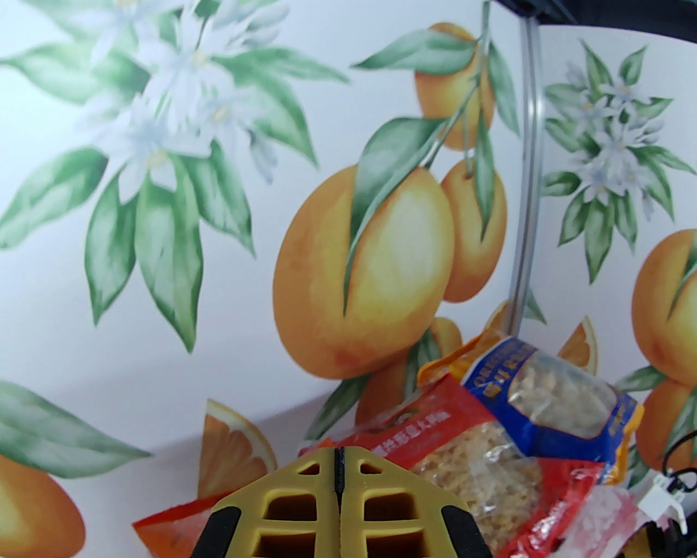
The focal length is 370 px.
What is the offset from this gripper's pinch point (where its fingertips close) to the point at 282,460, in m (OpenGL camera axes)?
(-0.073, -0.205, -0.377)

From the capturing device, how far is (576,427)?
0.27m

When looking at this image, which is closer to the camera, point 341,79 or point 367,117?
point 341,79

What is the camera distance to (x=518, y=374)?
347 millimetres

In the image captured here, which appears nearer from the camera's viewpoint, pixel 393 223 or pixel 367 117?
pixel 367 117

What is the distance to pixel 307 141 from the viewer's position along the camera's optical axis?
0.36m

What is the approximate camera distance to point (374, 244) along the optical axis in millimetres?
459

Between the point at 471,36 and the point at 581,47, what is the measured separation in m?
0.26

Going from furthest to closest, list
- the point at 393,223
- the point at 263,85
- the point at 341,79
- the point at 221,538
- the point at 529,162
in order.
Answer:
the point at 529,162
the point at 393,223
the point at 341,79
the point at 263,85
the point at 221,538

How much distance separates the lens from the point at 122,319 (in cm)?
29.8

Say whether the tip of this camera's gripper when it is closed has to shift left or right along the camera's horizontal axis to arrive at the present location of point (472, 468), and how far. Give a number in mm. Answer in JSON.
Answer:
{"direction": "right", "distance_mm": 110}

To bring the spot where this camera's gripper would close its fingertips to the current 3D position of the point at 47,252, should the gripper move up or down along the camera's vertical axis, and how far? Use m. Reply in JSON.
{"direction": "up", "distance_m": 0.070}

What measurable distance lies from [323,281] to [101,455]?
0.34 meters

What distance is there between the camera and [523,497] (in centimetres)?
21.0

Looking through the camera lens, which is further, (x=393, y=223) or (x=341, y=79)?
(x=393, y=223)

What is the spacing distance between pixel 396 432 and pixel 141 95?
356mm

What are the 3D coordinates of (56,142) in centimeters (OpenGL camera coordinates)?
(-23.4, 11.6, -21.6)

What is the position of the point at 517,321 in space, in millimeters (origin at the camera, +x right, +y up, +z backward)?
(402, -91, -752)

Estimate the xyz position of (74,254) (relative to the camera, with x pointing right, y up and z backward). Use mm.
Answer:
(-228, 23, -255)

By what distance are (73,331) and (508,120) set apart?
71.8 centimetres

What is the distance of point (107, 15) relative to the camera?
7.79 inches

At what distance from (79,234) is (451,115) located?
49.1cm

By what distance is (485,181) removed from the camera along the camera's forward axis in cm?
56.9

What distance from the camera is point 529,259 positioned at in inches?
27.44

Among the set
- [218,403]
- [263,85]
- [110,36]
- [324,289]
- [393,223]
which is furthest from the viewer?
[393,223]

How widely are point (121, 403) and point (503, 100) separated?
28.64 inches

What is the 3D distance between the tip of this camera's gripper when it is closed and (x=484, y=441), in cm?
23.4
